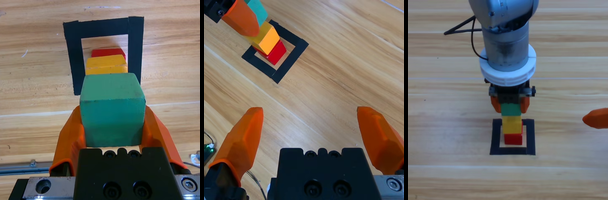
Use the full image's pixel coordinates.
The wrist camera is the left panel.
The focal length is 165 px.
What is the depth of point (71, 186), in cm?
7.3
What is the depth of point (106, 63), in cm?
16.5
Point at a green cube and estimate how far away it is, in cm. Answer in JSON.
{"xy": [111, 109], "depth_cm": 10.6}
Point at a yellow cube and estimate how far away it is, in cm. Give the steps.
Position in the image: (106, 64)
Edges: (85, 65), (126, 63)
Size in pixels = √((126 - 85)² + (65 - 63)²) = 41 px
Real size ≈ 3.9 cm
Depth = focal length × real size / size in pixels = 165 × 3.9 / 41 = 15.7 cm
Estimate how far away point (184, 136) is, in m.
0.302
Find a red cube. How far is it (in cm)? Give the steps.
Position in the image: (108, 52)
Edges: (92, 51), (124, 54)
Size in pixels = √((124 - 92)² + (54 - 51)²) = 32 px
Real size ≈ 4.4 cm
Depth = focal length × real size / size in pixels = 165 × 4.4 / 32 = 22.7 cm
